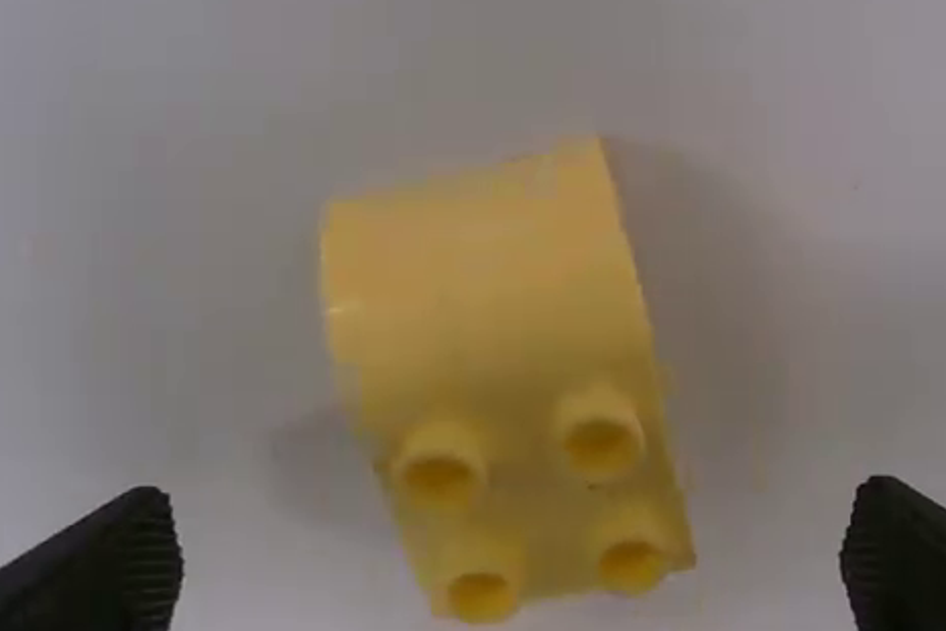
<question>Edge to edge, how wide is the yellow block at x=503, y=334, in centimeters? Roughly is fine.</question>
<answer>3 cm, roughly.</answer>
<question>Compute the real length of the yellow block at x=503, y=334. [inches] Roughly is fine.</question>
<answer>close to 2 in</answer>
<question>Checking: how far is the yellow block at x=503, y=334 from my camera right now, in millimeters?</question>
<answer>The camera is 79 mm from the yellow block at x=503, y=334.</answer>
